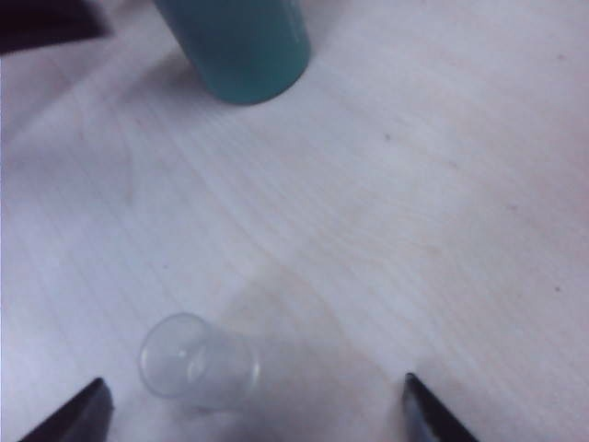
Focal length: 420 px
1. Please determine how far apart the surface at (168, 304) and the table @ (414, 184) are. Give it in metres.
Around 0.088 meters, point to point.
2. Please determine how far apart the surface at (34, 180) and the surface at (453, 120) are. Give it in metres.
Around 0.171 meters, point to point.
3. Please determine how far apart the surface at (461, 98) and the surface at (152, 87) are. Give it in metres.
Around 0.130 meters, point to point.
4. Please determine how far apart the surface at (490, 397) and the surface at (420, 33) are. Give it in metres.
Around 0.128 meters, point to point.
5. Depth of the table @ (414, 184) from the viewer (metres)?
That's 0.132 meters.
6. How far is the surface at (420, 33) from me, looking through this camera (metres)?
0.160 meters, roughly.
